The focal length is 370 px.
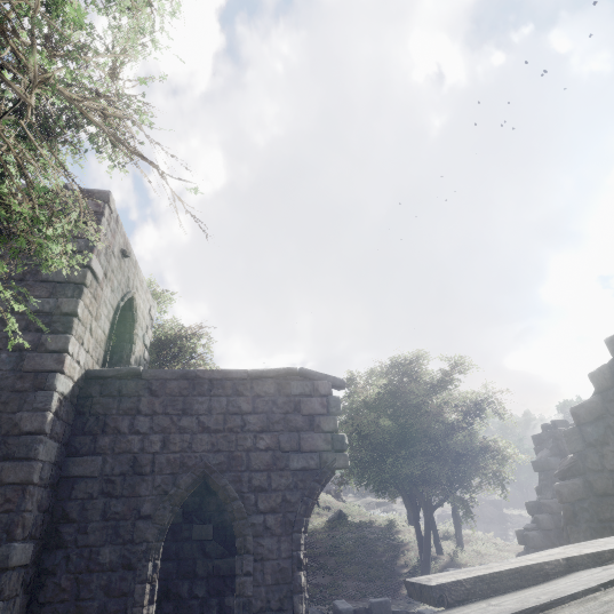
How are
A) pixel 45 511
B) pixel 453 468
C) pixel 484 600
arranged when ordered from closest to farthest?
pixel 484 600, pixel 45 511, pixel 453 468

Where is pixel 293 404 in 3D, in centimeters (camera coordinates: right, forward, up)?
(-34, 867, -236)

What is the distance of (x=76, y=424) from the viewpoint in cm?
769

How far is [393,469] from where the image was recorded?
15.4 meters

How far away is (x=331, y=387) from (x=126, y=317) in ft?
23.0

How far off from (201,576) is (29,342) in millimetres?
7025

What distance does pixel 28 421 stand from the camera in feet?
21.4

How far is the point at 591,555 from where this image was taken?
9.12ft

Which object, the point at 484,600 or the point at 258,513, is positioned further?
the point at 258,513

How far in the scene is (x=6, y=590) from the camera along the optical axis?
547 centimetres

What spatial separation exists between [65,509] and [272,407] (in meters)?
4.52

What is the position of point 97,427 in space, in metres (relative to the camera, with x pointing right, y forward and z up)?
(-4.54, 7.73, -2.62)

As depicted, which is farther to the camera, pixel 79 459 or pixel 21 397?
pixel 79 459

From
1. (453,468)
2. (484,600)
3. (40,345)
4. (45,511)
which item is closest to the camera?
(484,600)

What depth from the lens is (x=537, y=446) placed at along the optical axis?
13063mm

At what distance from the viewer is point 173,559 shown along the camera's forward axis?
29.5 ft

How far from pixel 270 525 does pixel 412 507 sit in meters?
12.1

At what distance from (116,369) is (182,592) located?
5809 mm

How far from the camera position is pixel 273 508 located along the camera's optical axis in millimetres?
7468

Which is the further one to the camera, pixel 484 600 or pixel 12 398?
pixel 12 398

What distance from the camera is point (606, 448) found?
662 centimetres

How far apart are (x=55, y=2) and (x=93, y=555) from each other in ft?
26.8

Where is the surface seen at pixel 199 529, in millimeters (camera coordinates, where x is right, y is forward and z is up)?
(-2873, 9411, -5966)
